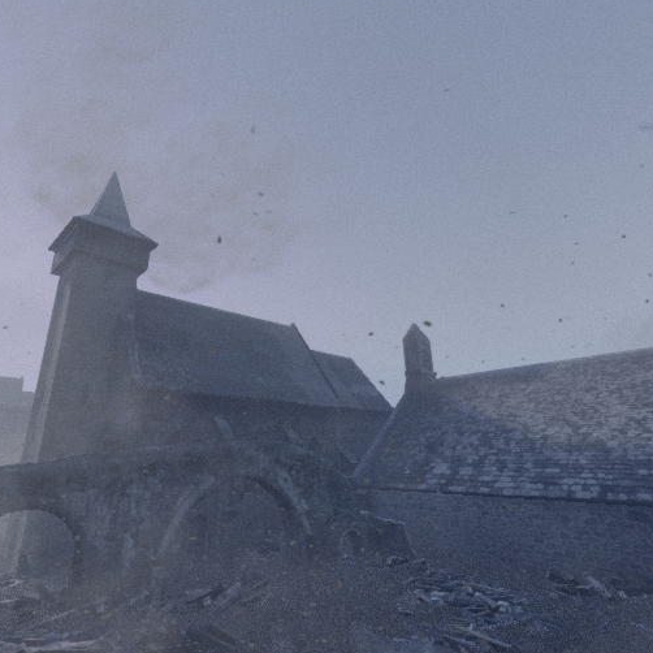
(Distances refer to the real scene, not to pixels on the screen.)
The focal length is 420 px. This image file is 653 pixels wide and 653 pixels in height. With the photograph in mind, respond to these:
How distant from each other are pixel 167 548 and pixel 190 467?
96.7 inches

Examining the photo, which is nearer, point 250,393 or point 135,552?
point 135,552

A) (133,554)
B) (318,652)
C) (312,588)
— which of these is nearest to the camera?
(318,652)

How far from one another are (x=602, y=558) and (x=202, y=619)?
540 inches

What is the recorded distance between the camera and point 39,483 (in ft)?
37.7

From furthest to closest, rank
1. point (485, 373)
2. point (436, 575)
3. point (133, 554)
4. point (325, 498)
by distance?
point (485, 373)
point (325, 498)
point (436, 575)
point (133, 554)

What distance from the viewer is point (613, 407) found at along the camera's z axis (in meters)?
19.4

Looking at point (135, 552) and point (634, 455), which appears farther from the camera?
point (634, 455)

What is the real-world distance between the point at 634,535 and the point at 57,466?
18805mm

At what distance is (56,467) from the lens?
11855mm

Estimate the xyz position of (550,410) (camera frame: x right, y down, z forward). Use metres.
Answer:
(10.52, 3.94, 21.10)

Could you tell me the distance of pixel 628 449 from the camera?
17311mm

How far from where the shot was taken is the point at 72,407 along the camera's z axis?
17.8 metres

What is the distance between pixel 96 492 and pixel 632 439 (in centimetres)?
1949

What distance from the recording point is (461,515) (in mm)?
19631

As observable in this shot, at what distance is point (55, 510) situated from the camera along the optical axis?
11609 mm

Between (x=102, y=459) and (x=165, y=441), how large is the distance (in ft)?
18.0

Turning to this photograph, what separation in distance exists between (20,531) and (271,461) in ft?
34.0

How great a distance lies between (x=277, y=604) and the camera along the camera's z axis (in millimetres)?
12686

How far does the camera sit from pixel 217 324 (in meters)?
25.3

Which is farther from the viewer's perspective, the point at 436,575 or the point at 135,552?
the point at 436,575

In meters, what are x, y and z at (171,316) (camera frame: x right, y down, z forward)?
(-8.90, -0.54, 22.95)

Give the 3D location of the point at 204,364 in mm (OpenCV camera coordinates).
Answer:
(-6448, 2007, 21465)
